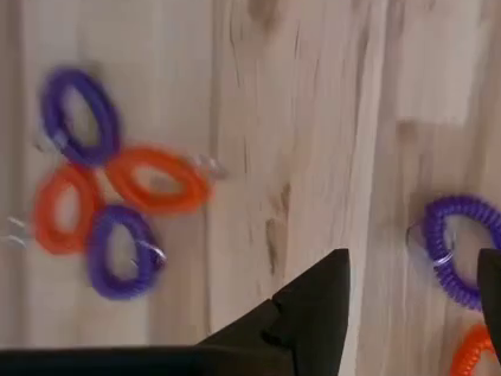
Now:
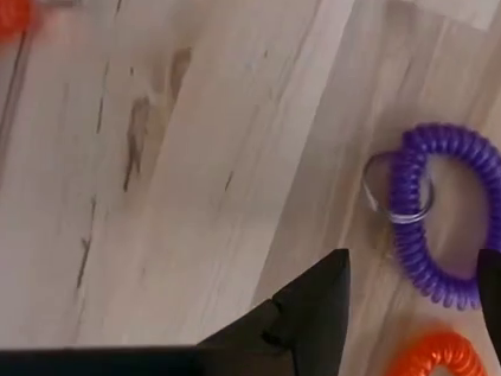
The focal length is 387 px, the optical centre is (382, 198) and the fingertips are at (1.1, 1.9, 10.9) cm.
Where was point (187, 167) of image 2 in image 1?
[304, 253]
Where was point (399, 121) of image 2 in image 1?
[423, 197]
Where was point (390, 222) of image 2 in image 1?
[433, 265]
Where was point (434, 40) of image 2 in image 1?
[431, 141]
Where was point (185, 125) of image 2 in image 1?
[296, 228]
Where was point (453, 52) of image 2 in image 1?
[446, 145]
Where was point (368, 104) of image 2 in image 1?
[401, 190]
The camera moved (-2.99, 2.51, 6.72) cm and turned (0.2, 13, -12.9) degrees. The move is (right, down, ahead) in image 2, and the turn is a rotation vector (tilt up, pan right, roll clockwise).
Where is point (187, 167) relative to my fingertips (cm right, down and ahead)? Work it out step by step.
Match in image 1: (304, 253)
Lens distortion: small
Corrected for the turn = (304, 253) rotated by (-0.2, -13, 12.9) degrees = (195, 228)
Parallax in y = 228 - 167 = 61 px
Pixels from centre = 228 - 198 = 30 px
Depth = (focal length * move down - pixels from centre * move ahead) / parallax = (387 * 2.51 - 30 * 6.72) / 61 = (971.37 - 201.6) / 61 = 769.77 / 61 = 12.6 cm
Right of the camera = (x - centre x) * depth / focal length = (187 - 382) * 12.6 / 387 = -6.3 cm
Down from the camera = (y - centre y) * depth / focal length = (167 - 198) * 12.6 / 387 = -1.0 cm
Offset = (right, down, depth) - fingertips = (-6.3, -1.0, 12.6) - (1.1, 1.9, 10.9) = (-7.4, -2.9, 1.7) cm
If I closed now, would that point be between the fingertips? no
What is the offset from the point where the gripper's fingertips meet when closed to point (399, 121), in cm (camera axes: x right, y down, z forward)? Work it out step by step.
Match in image 1: (423, 197)
Lens distortion: small
Corrected for the turn = (423, 197) rotated by (-0.2, -13, 12.9) degrees = (335, 198)
Parallax in y = 198 - 121 = 77 px
Pixels from centre = 198 - 198 = 0 px
Depth = (focal length * move down - pixels from centre * move ahead) / parallax = (387 * 2.51 - 0 * 6.72) / 77 = (971.37 - 0) / 77 = 971.37 / 77 = 12.6 cm
Right of the camera = (x - centre x) * depth / focal length = (399 - 382) * 12.6 / 387 = 0.6 cm
Down from the camera = (y - centre y) * depth / focal length = (121 - 198) * 12.6 / 387 = -2.5 cm
Offset = (right, down, depth) - fingertips = (0.6, -2.5, 12.6) - (1.1, 1.9, 10.9) = (-0.5, -4.4, 1.7) cm
If I closed now, would that point be between the fingertips? no
